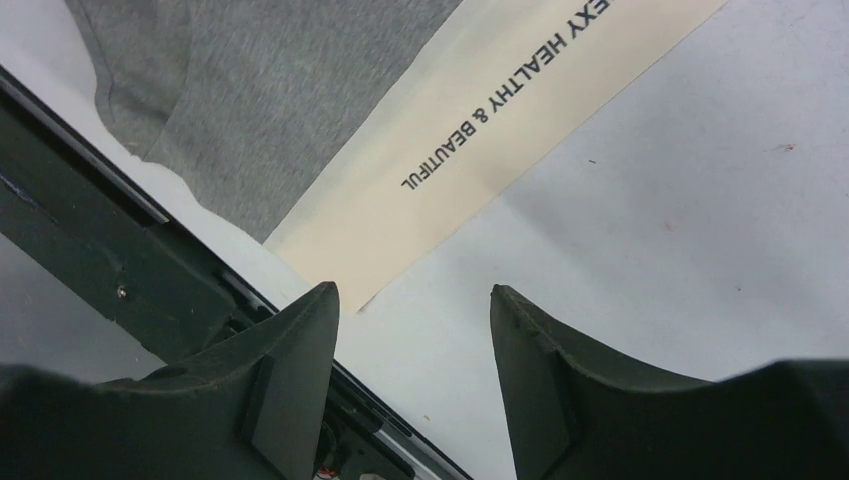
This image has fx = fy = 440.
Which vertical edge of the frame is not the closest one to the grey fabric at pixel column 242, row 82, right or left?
Right.
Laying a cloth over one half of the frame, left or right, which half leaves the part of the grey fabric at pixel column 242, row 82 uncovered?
Right.
